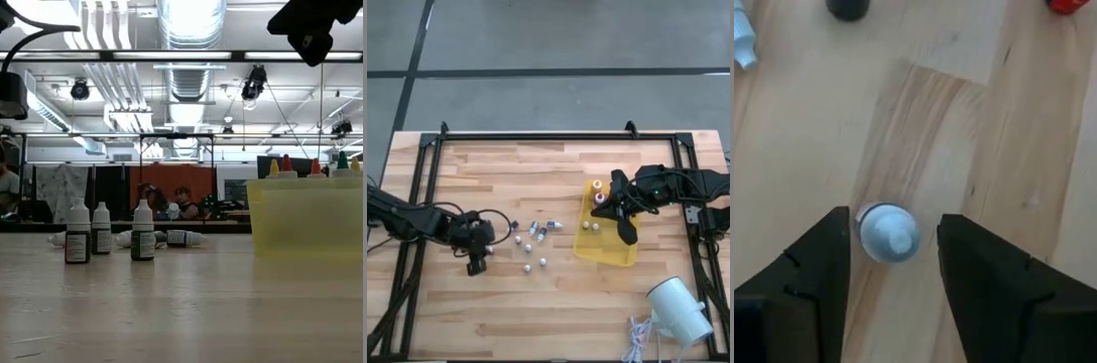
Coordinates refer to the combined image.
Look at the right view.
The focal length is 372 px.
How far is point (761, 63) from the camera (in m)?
0.145
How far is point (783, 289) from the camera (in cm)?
6.1
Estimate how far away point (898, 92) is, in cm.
15.0
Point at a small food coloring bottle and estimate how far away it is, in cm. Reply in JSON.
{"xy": [886, 235], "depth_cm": 10.4}
